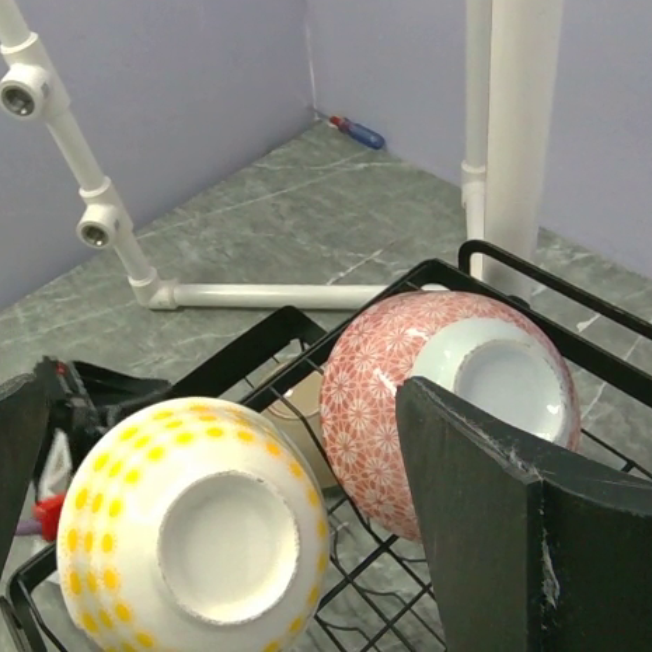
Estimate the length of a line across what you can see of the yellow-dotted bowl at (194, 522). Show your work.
Actual size ≈ 10.7 cm
Edges: (60, 525), (327, 525)
Size in the image = 327 − 60 = 267 px
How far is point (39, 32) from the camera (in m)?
0.671
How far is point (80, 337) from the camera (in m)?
0.723
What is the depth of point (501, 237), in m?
0.288
